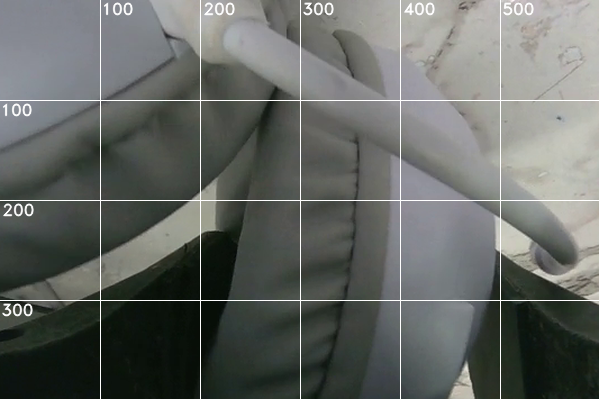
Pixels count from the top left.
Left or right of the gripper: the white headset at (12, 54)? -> Left.
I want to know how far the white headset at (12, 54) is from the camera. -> 7.0 centimeters.
